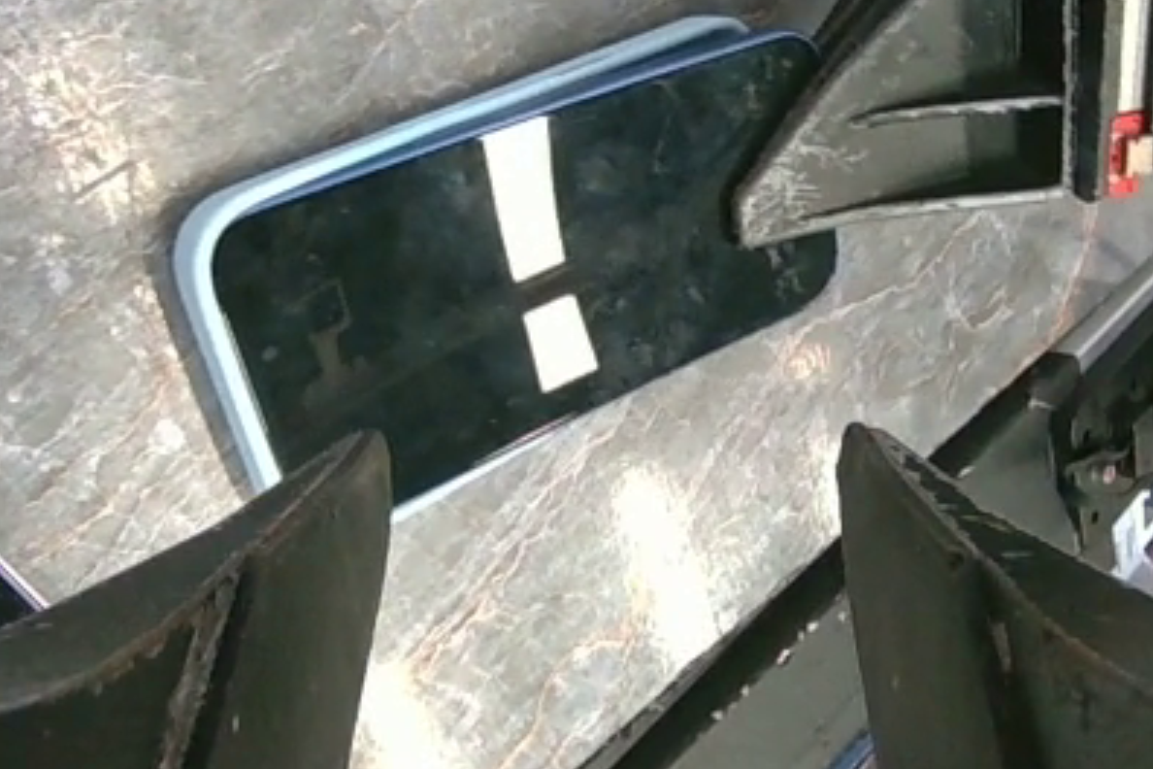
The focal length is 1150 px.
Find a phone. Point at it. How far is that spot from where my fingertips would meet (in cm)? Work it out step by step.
Where the fingertips would meet: pixel (612, 457), depth ≈ 14.9 cm
Phone: pixel (455, 286), depth ≈ 23.6 cm
Ahead = object depth - fingertip depth = 23.6 - 14.9 = 8.7 cm
Right of the fingertips ≈ -3.3 cm
Down from the fingertips ≈ -2.4 cm
Total distance = √(ahead² + right² + down²) = √(8.7² + (-3.3)² + (-2.4)²) = 9.6 cm
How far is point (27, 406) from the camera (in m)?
0.198
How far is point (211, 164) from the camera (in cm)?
21.2
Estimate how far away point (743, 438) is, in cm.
32.6
